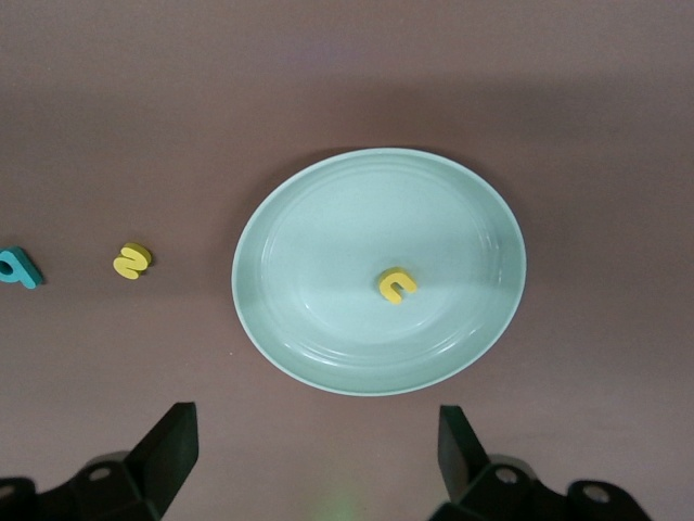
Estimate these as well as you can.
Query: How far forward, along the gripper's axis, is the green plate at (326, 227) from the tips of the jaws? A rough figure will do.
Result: 13cm
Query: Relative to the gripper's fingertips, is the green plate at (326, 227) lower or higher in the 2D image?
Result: Higher
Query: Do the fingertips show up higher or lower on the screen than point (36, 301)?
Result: Lower
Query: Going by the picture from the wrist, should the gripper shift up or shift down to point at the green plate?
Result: Up
